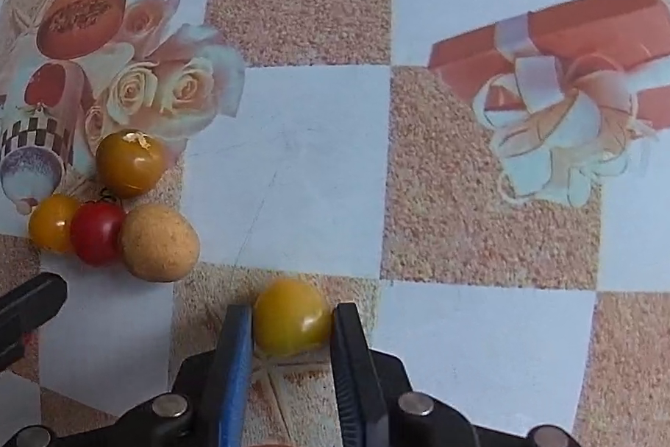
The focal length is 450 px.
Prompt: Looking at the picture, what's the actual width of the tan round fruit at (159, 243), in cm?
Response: Measured across, the tan round fruit at (159, 243) comes to 2.5 centimetres.

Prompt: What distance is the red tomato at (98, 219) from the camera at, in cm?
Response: The red tomato at (98, 219) lies at roughly 13.8 centimetres from the camera.

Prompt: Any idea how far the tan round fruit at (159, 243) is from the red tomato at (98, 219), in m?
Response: The real-world distance between the tan round fruit at (159, 243) and the red tomato at (98, 219) is approximately 0.026 metres.

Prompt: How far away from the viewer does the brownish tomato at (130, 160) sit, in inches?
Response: The range from the camera to the brownish tomato at (130, 160) is 5.2 inches.

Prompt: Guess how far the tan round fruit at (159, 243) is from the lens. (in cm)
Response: The camera sees the tan round fruit at (159, 243) at a depth of 12.9 centimetres.

